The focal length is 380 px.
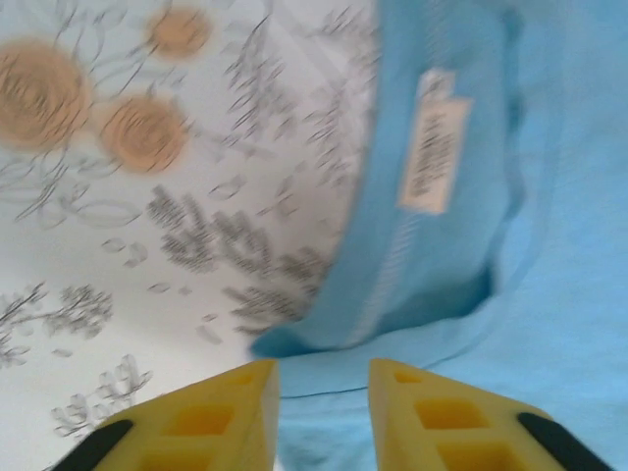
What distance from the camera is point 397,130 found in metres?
0.141

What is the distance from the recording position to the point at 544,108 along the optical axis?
0.146 meters

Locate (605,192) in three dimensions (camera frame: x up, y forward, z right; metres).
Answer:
(0.017, 0.147, 0.112)

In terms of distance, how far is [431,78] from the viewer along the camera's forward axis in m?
0.143

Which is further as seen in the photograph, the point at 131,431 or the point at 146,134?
the point at 146,134

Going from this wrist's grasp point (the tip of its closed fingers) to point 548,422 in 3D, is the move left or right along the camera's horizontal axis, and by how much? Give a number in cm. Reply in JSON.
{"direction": "right", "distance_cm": 3.6}

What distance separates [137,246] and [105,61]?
0.067 m

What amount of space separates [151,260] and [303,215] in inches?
2.19

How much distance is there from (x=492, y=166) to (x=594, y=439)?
0.359 feet

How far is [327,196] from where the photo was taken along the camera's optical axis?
0.139m

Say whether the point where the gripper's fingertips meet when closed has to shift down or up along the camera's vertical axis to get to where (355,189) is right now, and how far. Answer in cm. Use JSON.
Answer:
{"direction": "up", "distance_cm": 5.1}

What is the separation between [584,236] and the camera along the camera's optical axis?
0.476 ft

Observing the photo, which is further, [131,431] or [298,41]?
[298,41]

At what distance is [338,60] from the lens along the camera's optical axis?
14.1cm

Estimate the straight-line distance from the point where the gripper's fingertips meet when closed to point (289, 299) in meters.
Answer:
0.045

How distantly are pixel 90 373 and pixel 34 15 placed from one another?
0.127 m

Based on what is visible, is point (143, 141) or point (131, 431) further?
point (143, 141)

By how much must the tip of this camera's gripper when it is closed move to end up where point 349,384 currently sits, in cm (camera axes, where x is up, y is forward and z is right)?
(-1.8, 4.1, 1.0)

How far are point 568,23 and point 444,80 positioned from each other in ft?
0.186

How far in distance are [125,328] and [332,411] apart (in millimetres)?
78

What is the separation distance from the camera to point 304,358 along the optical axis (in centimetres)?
13.3

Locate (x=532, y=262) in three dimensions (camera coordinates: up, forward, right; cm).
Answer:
(-1.0, 14.3, 8.1)

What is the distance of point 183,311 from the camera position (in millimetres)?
133

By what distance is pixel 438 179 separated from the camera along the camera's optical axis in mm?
142

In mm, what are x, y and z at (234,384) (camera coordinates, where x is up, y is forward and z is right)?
(-30, 78, -17)
